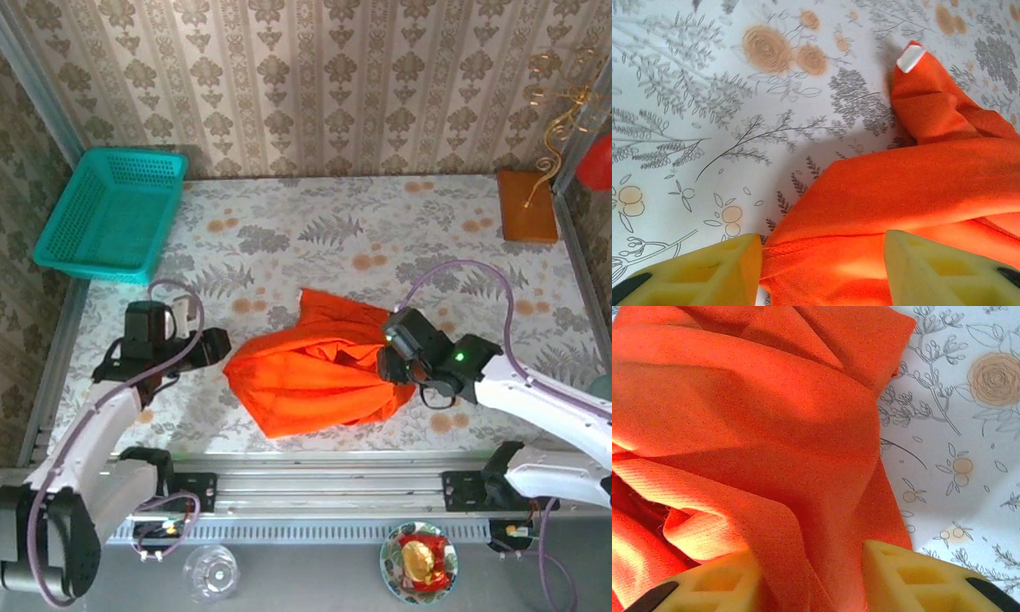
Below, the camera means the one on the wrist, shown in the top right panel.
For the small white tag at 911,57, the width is 1.7 cm.
